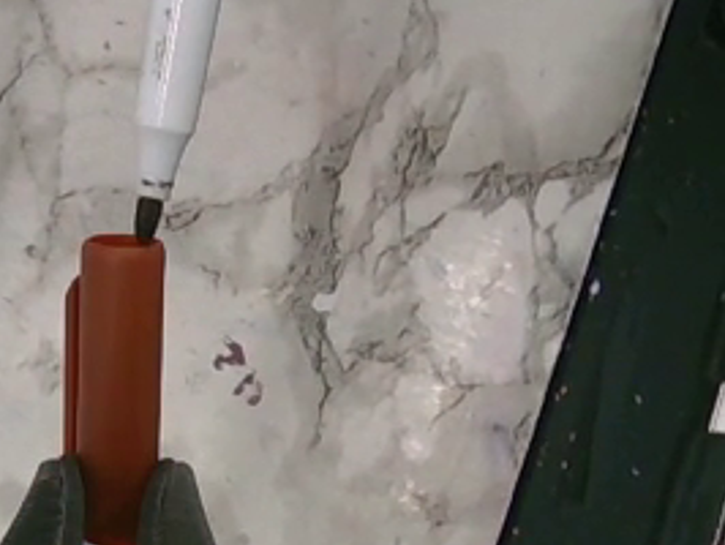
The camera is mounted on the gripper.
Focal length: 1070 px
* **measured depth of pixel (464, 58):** 14 inches
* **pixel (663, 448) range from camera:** 13 inches
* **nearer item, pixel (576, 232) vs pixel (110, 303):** Pixel (110, 303)
